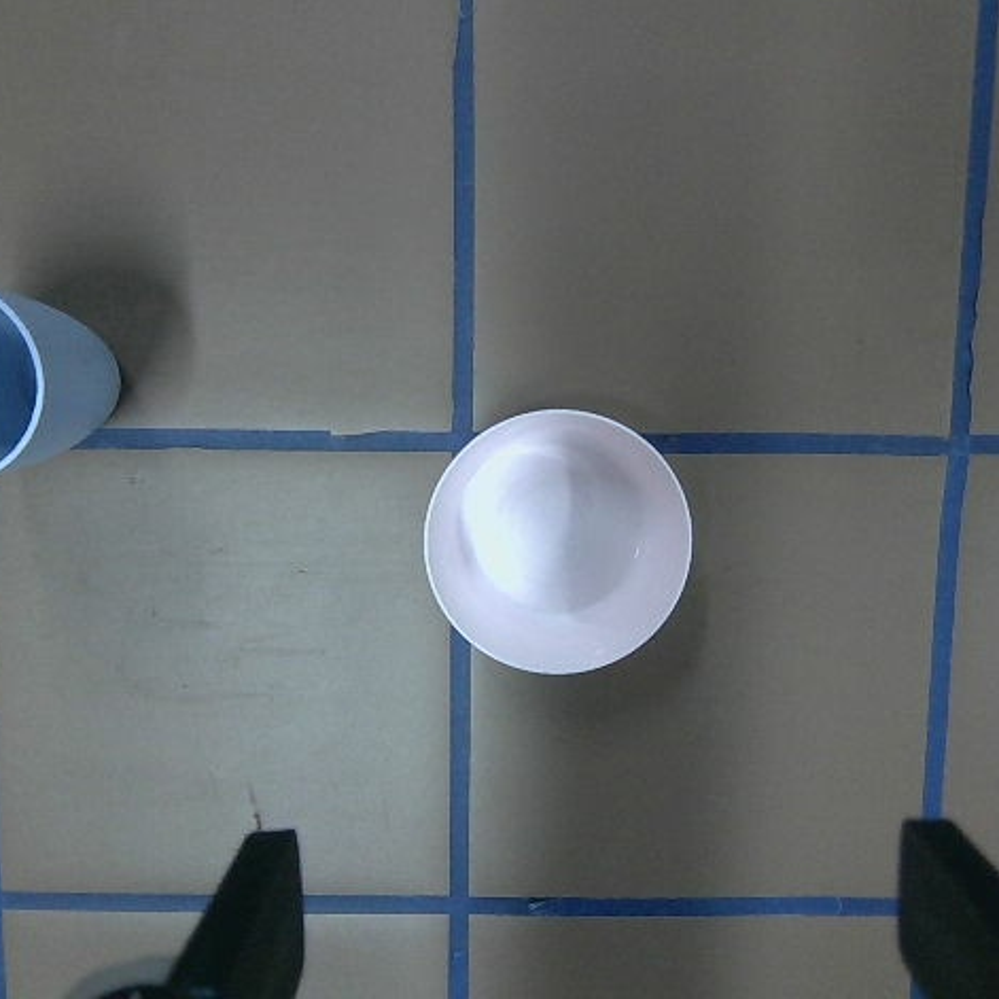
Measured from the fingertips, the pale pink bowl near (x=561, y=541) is 31.5 centimeters away.
